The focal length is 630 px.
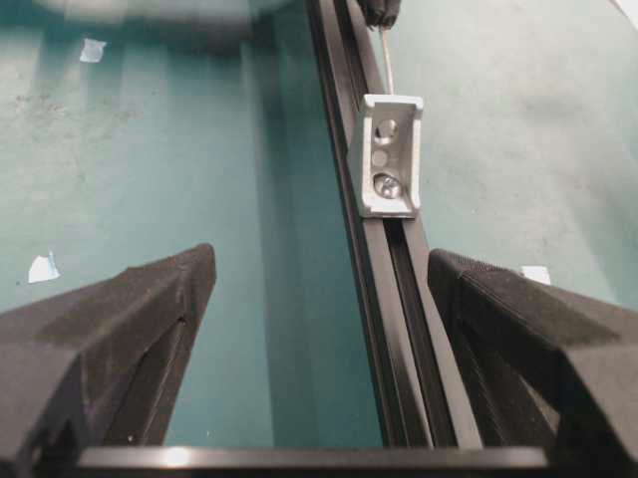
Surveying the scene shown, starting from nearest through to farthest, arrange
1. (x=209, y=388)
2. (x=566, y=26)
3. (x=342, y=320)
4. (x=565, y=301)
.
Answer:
(x=565, y=301) → (x=209, y=388) → (x=342, y=320) → (x=566, y=26)

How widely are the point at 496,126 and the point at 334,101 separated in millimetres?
98

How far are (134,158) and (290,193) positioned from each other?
0.207 feet

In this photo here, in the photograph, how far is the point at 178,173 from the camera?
0.816ft

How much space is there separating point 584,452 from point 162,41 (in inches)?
10.60

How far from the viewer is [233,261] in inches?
8.84

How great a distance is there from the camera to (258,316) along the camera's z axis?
212mm

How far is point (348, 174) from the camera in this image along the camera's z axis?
0.222 metres

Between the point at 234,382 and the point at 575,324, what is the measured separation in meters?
0.117

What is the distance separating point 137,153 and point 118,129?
1.6cm

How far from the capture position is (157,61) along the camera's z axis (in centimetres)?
29.3

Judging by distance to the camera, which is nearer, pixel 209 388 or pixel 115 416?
pixel 115 416

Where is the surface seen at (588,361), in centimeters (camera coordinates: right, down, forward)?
(4.0, 1.8, 9.1)

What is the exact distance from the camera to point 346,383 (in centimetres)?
20.0

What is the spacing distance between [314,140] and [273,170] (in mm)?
27

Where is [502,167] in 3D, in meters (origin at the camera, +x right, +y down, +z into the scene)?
(0.086, -0.030, 0.283)

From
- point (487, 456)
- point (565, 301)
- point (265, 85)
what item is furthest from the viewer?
point (265, 85)

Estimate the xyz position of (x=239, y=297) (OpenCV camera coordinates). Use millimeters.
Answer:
(-23, 21, 215)

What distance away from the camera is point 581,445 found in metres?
0.093

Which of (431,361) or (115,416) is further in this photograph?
(431,361)

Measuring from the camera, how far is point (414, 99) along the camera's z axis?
0.196 meters

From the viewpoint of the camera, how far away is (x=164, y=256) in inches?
8.74

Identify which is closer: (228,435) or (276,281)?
(228,435)
